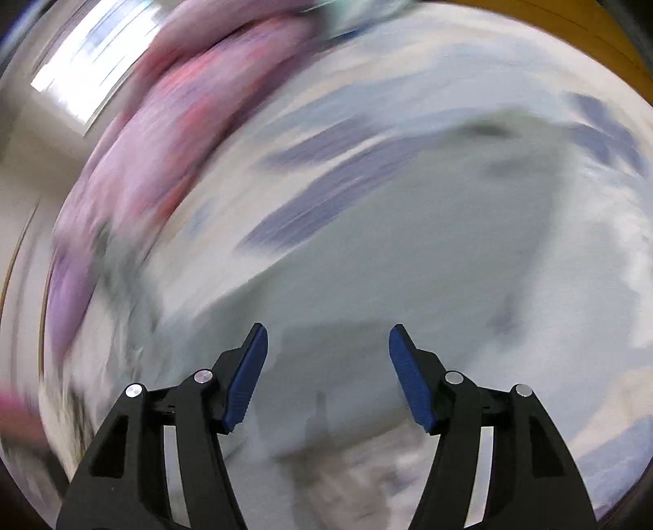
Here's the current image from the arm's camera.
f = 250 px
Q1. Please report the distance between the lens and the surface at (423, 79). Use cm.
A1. Approximately 26.2 cm.

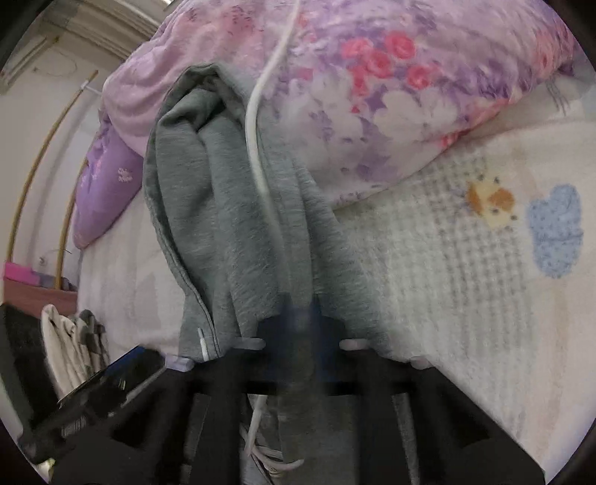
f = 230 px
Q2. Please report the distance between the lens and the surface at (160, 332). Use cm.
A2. Approximately 21.2 cm.

